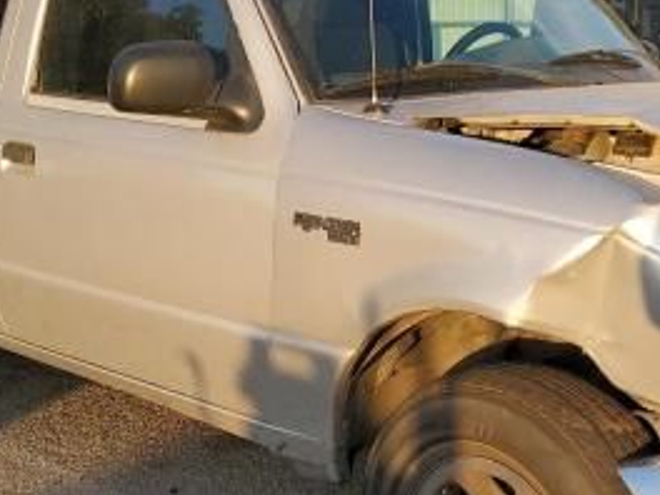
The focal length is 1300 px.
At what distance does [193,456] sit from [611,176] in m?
2.46

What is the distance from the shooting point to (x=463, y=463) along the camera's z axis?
9.47 feet

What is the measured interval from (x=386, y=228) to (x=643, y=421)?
2.52 ft

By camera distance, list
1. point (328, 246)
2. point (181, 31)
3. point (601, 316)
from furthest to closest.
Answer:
point (181, 31)
point (328, 246)
point (601, 316)

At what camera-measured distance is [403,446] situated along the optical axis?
3.01 meters

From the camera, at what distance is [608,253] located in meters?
2.62

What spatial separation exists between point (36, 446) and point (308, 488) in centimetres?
111

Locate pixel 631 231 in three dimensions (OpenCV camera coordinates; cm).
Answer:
(61, -3, 259)

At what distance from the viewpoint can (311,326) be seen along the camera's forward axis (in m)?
3.31

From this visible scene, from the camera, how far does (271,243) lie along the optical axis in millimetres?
3391

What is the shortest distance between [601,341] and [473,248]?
1.26 ft

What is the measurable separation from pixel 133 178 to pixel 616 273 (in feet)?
5.43

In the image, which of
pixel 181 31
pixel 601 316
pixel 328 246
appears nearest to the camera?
pixel 601 316

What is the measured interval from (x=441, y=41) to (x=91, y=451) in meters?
2.05

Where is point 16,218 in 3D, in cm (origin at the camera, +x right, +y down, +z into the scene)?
(-100, -9, 422)

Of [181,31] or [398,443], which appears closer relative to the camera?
[398,443]

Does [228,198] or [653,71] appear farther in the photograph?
[653,71]

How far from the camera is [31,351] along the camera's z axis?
442 centimetres

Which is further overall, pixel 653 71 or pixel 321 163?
pixel 653 71

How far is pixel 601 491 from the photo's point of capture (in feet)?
8.52

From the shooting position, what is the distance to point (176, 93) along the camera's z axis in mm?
3375

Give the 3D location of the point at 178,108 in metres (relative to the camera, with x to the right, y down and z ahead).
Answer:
(-0.40, -0.37, 3.53)

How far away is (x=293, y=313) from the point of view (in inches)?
132
